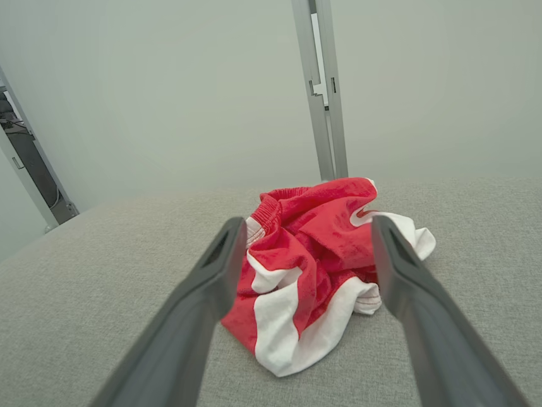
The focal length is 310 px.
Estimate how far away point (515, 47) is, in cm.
61.2
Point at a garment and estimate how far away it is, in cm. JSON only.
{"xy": [307, 265], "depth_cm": 22.9}
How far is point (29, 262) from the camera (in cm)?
47.4
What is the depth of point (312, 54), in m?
0.727
